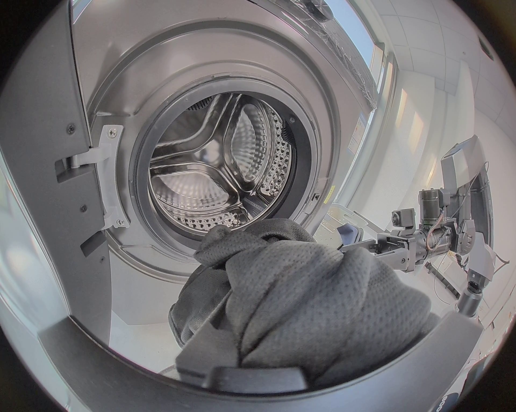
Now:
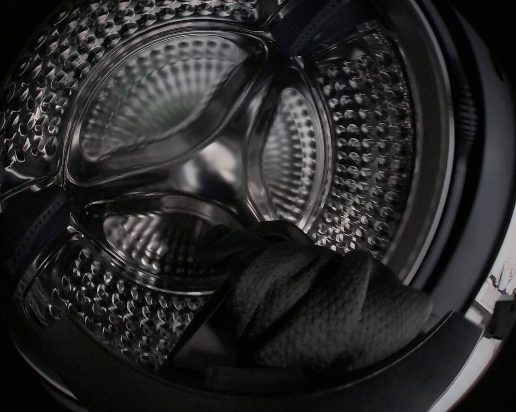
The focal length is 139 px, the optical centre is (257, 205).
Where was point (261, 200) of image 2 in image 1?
[231, 164]
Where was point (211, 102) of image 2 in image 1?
[207, 123]
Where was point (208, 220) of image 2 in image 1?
[207, 176]
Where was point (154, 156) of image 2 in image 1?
[183, 148]
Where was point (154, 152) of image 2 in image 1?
[183, 146]
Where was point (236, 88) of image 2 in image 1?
[217, 113]
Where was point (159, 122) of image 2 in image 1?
[184, 132]
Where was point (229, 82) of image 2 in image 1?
[214, 110]
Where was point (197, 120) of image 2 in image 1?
[201, 131]
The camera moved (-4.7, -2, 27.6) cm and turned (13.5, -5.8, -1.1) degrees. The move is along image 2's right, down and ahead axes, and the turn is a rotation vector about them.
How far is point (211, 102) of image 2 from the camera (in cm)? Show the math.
Same point in image 1: (207, 123)
Lens distortion: too large to triangulate
Depth by eye ~ 15.4 cm
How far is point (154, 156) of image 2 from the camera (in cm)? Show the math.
Same point in image 1: (183, 148)
Lens distortion: too large to triangulate
Depth by eye ~ 14.9 cm
